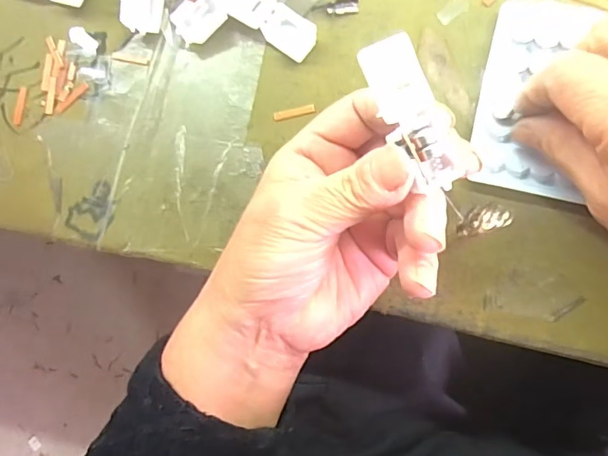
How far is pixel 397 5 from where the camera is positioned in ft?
0.83

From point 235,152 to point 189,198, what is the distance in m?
0.04

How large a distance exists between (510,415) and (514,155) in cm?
21.8

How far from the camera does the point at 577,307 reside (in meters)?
0.23

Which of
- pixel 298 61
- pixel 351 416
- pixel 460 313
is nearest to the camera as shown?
pixel 460 313

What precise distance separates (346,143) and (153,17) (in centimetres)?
14.4

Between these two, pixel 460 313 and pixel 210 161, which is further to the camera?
pixel 210 161

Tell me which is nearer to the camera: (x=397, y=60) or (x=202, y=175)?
(x=397, y=60)

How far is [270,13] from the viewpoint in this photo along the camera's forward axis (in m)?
0.25

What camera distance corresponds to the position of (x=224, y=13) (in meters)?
0.26

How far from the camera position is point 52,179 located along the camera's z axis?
268 mm

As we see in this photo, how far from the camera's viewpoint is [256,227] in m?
0.19

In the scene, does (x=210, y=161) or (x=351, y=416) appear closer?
(x=210, y=161)

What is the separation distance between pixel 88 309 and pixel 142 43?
94.1 centimetres

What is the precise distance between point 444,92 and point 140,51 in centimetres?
16.9

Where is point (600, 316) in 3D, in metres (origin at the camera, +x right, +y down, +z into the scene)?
(0.140, 0.042, 0.227)

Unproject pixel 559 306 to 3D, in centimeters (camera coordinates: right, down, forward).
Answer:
(12.1, 3.7, 22.9)

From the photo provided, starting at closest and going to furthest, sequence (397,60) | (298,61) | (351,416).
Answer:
(397,60), (298,61), (351,416)

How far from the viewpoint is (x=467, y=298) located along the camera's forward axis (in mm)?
234

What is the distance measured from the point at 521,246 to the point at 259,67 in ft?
0.54

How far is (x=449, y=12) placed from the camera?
0.25m

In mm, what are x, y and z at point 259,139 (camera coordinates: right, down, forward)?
(-24, -48, 257)

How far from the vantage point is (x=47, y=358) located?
106.0 cm
